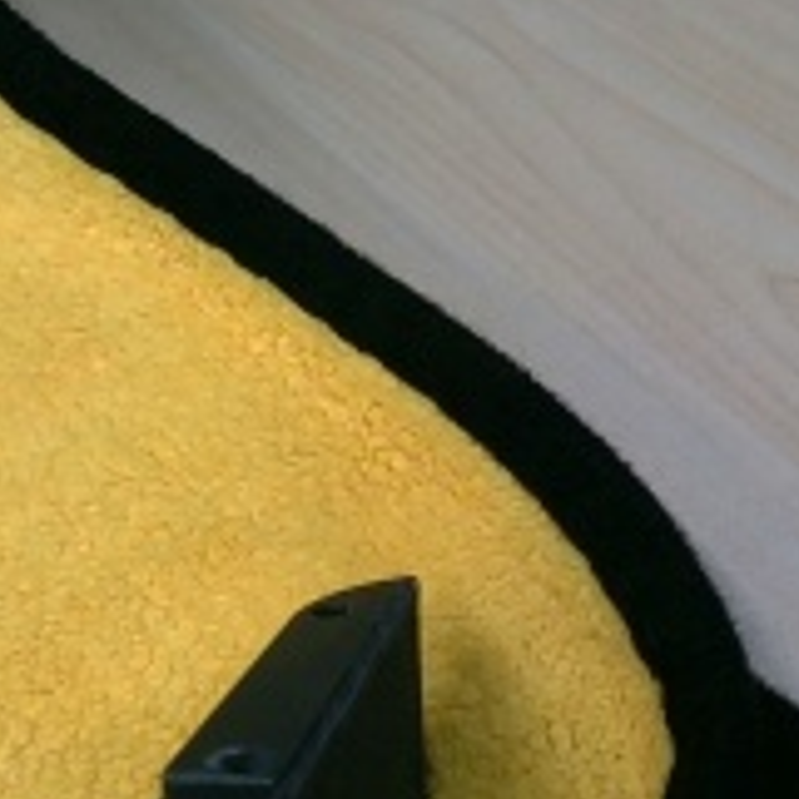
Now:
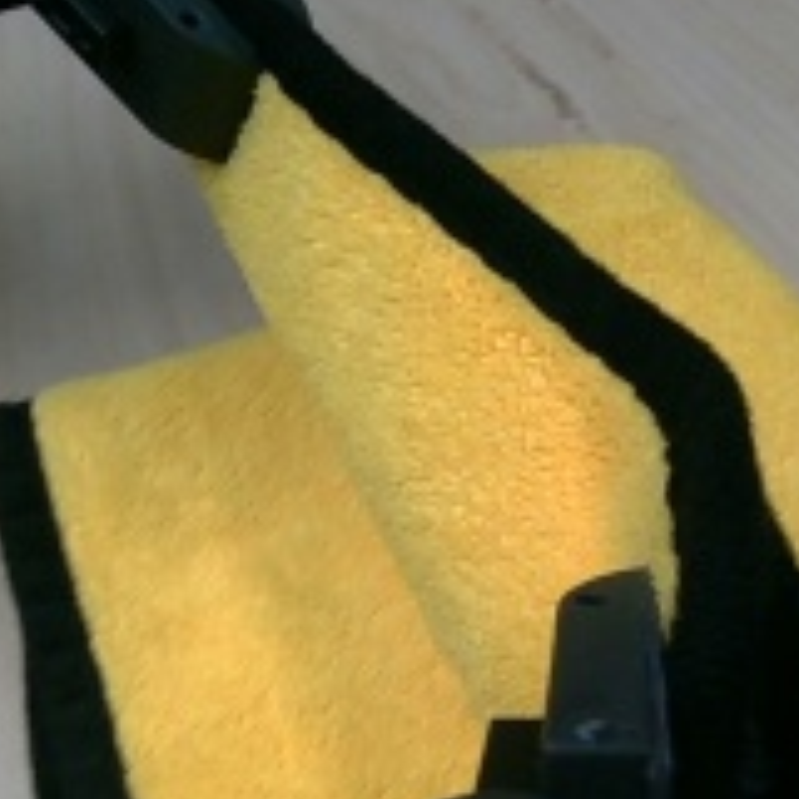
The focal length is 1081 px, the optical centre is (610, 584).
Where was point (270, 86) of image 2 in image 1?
moved
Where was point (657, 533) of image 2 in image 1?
moved
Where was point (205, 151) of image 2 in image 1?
moved
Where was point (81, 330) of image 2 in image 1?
out of view
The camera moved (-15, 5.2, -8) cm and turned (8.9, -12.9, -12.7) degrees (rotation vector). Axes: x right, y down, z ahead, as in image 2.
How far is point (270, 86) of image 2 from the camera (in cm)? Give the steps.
In image 1: it moved, so can't triangulate
Estimated depth: about 16.4 cm
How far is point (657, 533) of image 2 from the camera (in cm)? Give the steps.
In image 1: it moved, so can't triangulate
Estimated depth: about 10.9 cm
